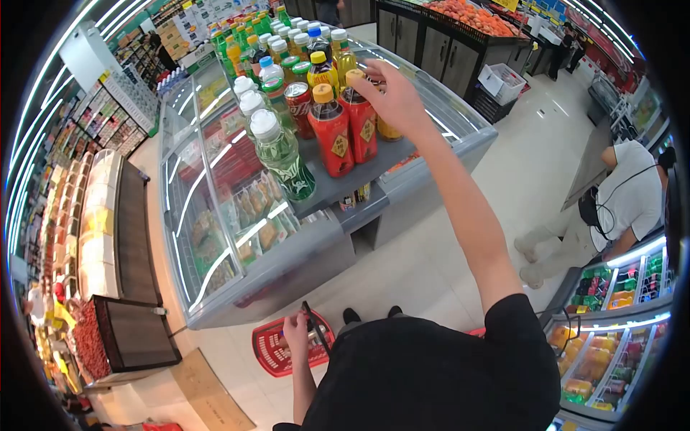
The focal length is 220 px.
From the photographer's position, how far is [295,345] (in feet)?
1.580

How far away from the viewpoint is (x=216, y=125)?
4.623 ft

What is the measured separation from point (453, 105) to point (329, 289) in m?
1.364

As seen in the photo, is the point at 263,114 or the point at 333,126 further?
the point at 333,126

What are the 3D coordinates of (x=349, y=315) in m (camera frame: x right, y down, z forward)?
(0.037, 0.638, 1.364)

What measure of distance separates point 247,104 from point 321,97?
0.121 meters

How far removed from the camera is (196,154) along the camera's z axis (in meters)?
1.177

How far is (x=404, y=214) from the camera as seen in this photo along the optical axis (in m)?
1.425

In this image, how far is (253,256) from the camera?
86.7cm

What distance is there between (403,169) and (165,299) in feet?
7.456

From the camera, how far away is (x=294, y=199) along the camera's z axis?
0.458 m

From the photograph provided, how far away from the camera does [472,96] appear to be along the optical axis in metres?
1.774

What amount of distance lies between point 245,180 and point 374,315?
133.2cm

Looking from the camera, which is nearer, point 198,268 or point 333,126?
point 333,126

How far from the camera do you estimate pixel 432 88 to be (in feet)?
3.377

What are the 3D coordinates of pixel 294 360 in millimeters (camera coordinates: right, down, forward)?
(-124, 349, 458)

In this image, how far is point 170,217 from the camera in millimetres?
872

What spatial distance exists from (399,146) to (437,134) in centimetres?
23.5

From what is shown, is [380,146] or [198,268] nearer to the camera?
[380,146]

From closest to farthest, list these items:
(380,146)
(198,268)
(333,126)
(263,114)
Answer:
(263,114), (333,126), (380,146), (198,268)

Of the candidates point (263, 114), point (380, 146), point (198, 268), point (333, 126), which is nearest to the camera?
point (263, 114)

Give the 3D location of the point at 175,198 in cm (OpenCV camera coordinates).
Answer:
(-99.2, -12.5, 102.2)

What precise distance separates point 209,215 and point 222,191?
22.00 inches
